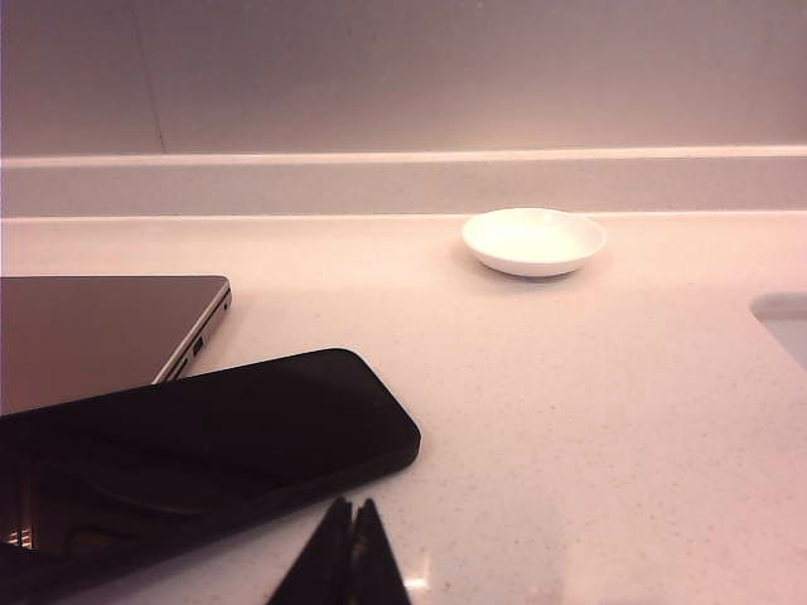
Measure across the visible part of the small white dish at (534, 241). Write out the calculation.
Actual size ≈ 9.8 cm
Edges: (464, 243), (605, 243)
Size in the image = 605 - 464 = 141 px
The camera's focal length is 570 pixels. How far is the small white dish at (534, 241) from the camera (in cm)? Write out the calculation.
Depth = focal length · actual size / size in the image = 570 · 9.8 / 141 = 39.6 cm
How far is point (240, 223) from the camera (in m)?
0.505
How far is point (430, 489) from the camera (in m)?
0.233
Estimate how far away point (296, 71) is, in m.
0.472
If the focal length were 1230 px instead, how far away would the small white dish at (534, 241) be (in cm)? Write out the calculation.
Depth = focal length · actual size / size in the image = 1230 · 9.8 / 141 = 85.5 cm
